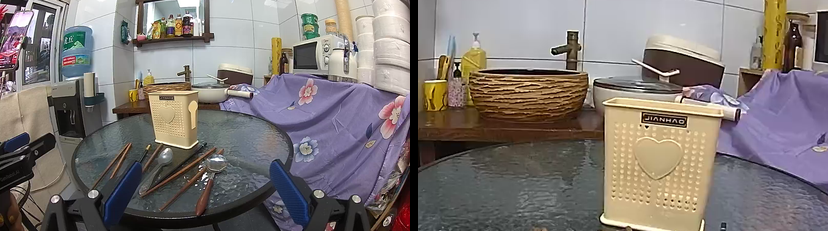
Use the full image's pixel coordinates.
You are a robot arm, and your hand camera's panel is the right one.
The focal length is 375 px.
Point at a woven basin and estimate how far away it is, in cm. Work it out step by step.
Pixel: (529, 94)
Endpoints: (470, 95), (586, 95)
Size in the image = 586 - 470 = 116 px
Physical size ≈ 35.7 cm
Distance = focal length * physical size / size in the image = 375 * 35.7 / 116 = 115.4 cm
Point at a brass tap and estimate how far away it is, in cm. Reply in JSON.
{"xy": [571, 45], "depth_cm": 136.2}
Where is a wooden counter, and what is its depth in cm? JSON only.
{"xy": [471, 128], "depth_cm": 103.6}
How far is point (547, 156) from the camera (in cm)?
79.4
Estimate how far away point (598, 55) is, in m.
1.472
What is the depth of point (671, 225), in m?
0.452
